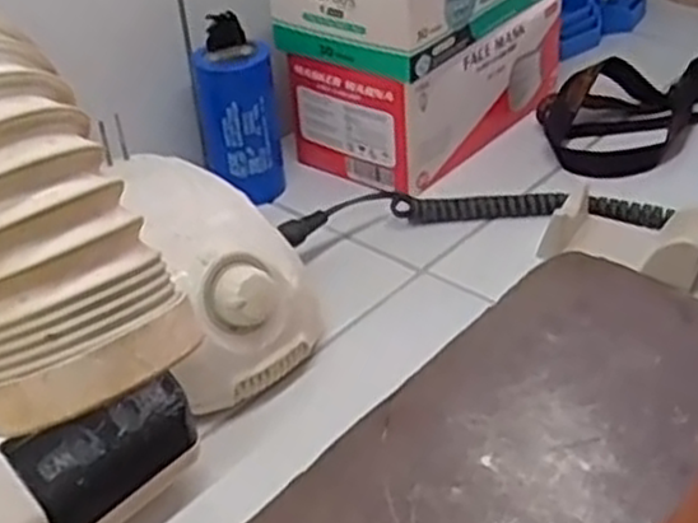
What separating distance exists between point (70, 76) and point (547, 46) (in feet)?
1.546

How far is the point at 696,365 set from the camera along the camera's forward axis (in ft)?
1.492

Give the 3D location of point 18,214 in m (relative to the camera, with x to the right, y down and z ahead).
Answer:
(-0.084, -0.012, 0.236)

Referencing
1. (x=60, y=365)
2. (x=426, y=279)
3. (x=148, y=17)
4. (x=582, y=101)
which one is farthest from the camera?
(x=148, y=17)

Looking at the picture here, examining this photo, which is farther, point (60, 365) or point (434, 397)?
point (434, 397)

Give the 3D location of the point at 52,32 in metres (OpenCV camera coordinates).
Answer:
(-0.281, -0.219, 0.873)

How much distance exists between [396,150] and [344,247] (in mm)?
73

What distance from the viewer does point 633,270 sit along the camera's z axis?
1.676ft

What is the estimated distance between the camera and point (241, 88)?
0.570m

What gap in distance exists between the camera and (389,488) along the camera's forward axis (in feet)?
1.335

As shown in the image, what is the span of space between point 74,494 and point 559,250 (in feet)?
1.011

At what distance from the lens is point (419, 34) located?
1.770ft

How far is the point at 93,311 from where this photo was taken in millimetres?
245

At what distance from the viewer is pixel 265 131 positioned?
58.9 centimetres

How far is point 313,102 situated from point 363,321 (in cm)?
17.2

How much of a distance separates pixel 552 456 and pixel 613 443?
0.029 m

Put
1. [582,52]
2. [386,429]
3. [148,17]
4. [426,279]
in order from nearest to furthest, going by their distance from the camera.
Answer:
1. [386,429]
2. [426,279]
3. [582,52]
4. [148,17]

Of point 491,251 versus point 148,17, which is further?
point 148,17

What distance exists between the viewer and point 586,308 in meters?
0.493

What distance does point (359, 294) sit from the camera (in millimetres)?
567

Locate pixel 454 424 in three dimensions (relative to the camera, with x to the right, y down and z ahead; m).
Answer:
(0.050, 0.077, 0.437)

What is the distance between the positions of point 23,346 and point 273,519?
190 millimetres
